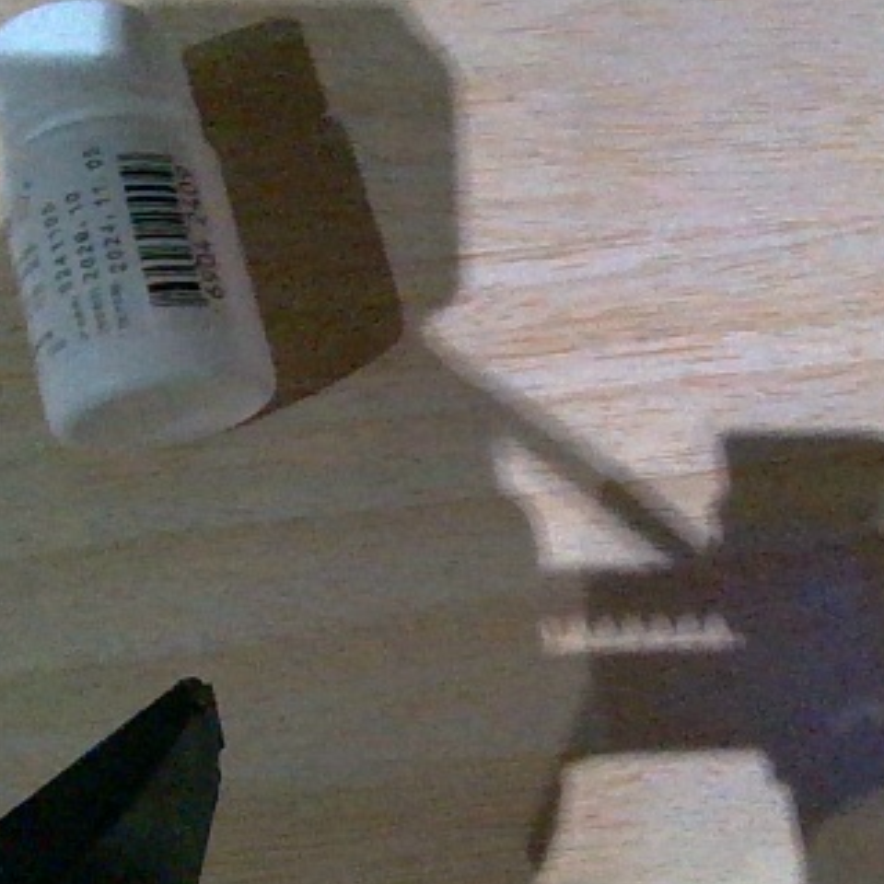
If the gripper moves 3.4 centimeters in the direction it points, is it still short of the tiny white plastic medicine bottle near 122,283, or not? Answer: yes
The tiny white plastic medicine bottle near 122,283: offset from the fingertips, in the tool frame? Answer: Move 6.2 centimeters left, 2.4 centimeters up and 5.1 centimeters forward.
